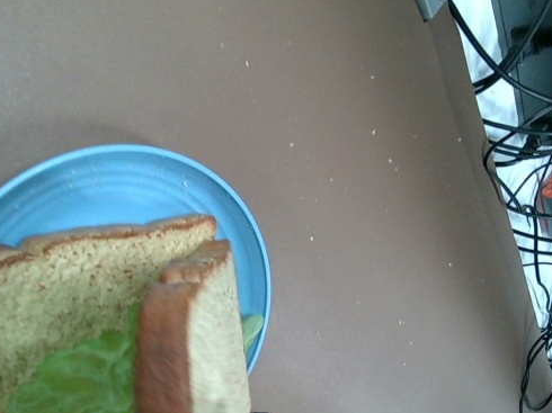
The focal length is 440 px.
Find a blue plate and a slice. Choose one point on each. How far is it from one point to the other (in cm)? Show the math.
Blue plate: pixel (101, 183), depth ≈ 23.3 cm
Slice: pixel (41, 296), depth ≈ 21.5 cm
Difference in the image plane ≈ 6.4 cm
Depth difference = 23.3 - 21.5 = 1.8 cm
Straight-line distance = sqrt(difference in the image plane^2 + depth difference^2) = sqrt(6.4^2 + 1.8^2) = 6.6 cm
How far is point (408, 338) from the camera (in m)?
0.477
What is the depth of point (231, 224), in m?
0.278
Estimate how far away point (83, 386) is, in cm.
19.0
